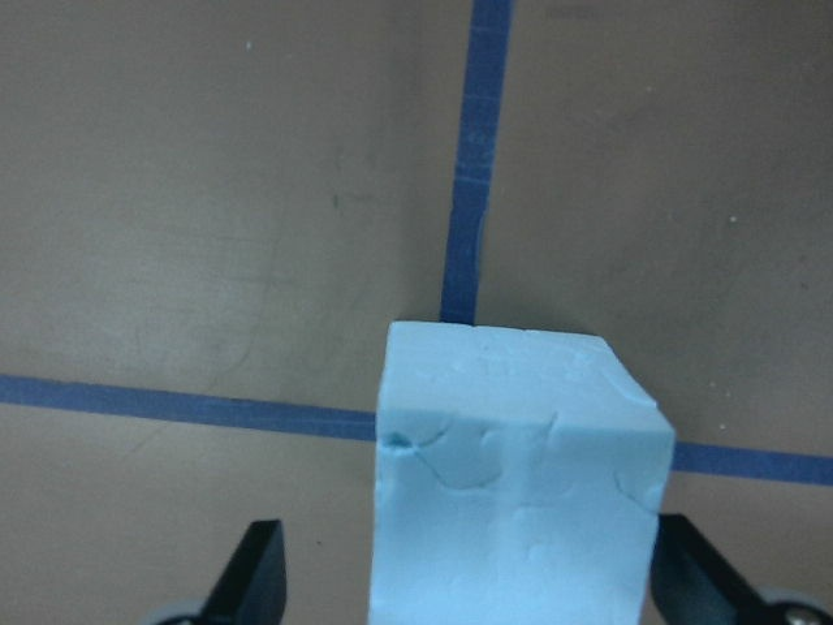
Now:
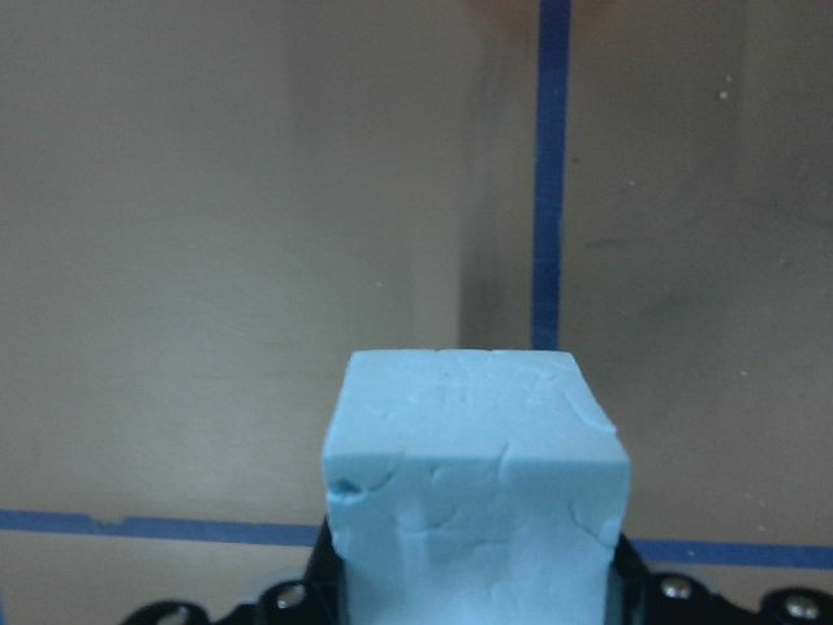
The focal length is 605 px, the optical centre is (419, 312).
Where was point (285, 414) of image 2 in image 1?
[112, 234]
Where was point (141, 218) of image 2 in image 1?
out of view
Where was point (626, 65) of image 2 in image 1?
out of view
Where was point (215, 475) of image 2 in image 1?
[16, 315]
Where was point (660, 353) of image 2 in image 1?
[627, 183]
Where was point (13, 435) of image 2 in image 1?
out of view
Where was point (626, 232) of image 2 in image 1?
out of view
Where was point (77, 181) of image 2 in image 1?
out of view
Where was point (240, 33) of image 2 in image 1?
out of view
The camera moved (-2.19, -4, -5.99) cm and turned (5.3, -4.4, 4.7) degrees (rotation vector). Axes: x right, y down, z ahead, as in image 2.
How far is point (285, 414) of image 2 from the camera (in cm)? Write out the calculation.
Same point in image 1: (112, 234)
Lens distortion: small
With the camera's turn undone = (112, 234) rotated by (-5.3, 4.4, -4.7) degrees = (167, 315)
Parallax in x = 167 − 285 = -118 px
Pixels from centre = 167 − 419 = -252 px
Depth = (focal length × move right − pixels from centre × move ahead) ÷ parallax = (605 × (-2.19) − (-252) × (-5.99)) ÷ (-118) = (-1324.95 − 1509.48) ÷ (-118) = -2834.43 ÷ (-118) = 24.0 cm
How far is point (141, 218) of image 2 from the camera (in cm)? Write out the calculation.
Same point in image 1: out of view, so can't triangulate
Depth by eye ≈ 22.7 cm
